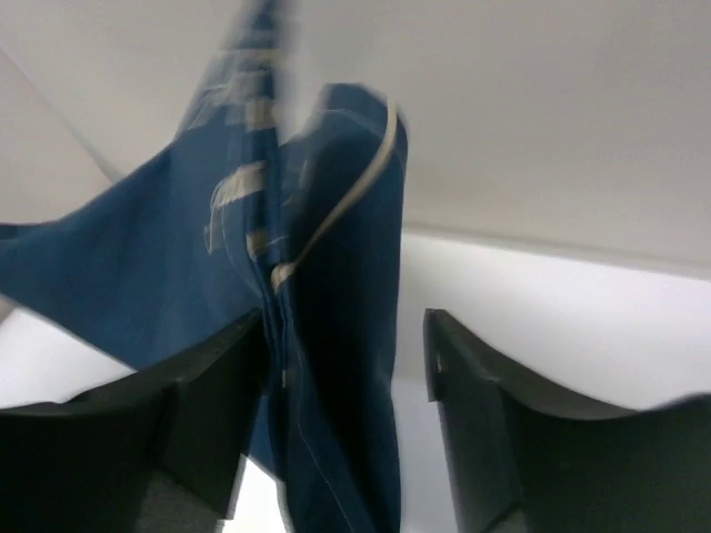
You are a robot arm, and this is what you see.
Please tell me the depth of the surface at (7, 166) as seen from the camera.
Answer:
665 mm.
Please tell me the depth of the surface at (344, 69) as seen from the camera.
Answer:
458 mm.
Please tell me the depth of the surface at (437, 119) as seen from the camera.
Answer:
471 mm.
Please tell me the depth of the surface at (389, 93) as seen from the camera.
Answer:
465 mm.
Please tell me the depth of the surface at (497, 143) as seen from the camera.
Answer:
472 mm.
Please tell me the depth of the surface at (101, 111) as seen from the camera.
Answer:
664 mm.
